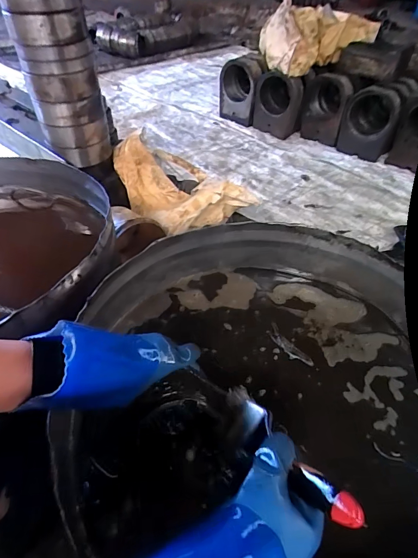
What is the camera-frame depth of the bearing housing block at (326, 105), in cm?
154.7
